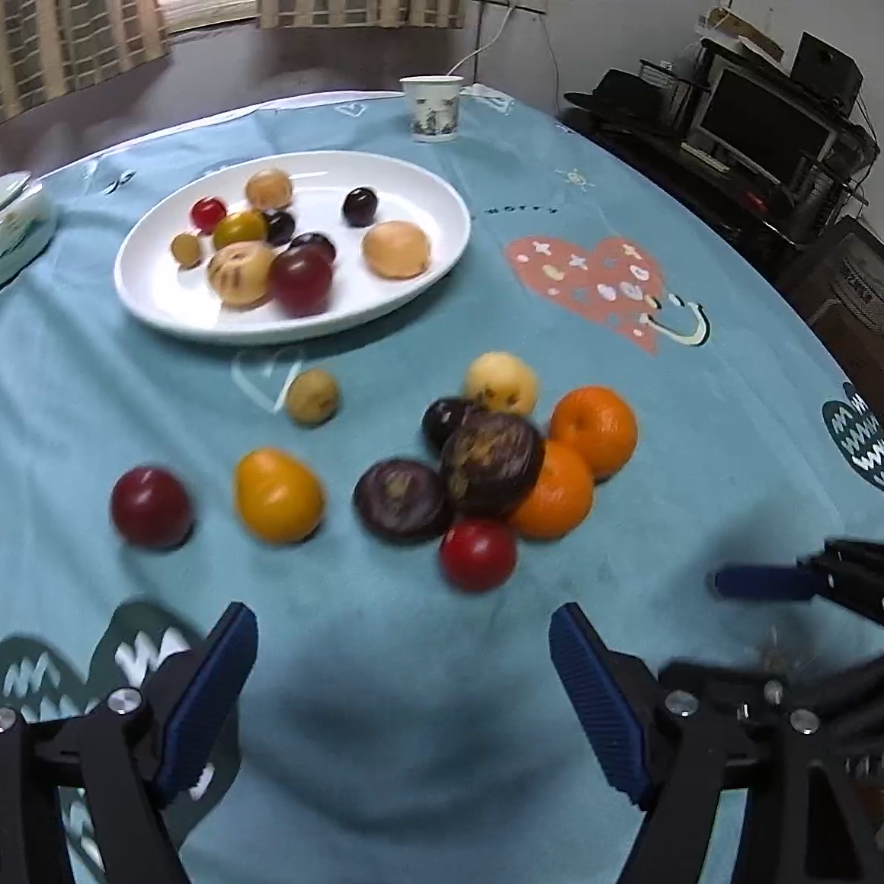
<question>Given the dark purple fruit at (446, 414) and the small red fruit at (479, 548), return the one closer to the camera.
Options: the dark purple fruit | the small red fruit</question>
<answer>the small red fruit</answer>
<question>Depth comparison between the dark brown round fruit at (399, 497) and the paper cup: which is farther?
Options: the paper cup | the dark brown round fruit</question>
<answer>the paper cup</answer>
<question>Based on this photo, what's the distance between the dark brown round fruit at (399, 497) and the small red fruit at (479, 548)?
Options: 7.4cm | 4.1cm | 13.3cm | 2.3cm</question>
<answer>4.1cm</answer>
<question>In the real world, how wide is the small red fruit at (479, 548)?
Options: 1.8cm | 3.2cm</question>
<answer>3.2cm</answer>
